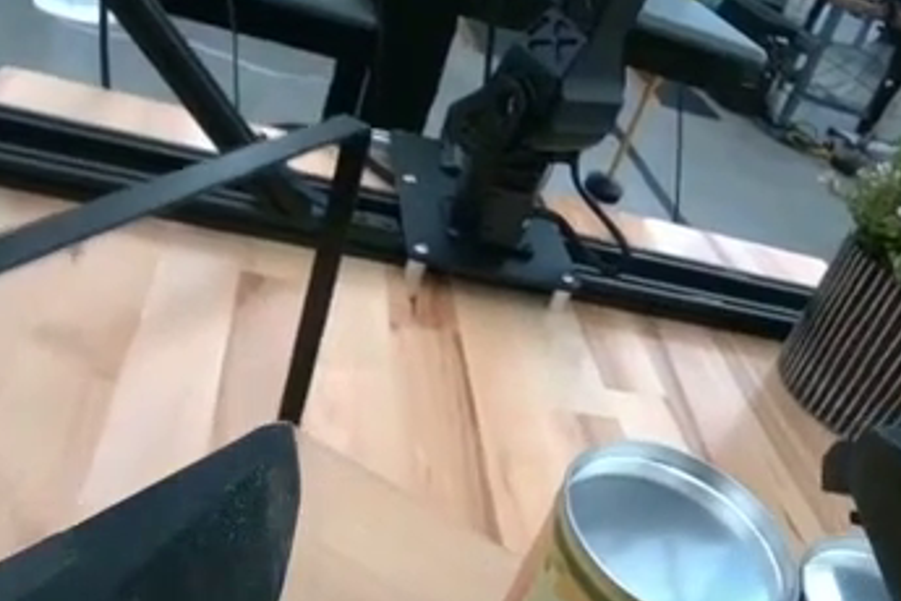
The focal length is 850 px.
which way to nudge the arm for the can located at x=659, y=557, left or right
right

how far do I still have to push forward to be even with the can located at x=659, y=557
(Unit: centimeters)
8.4

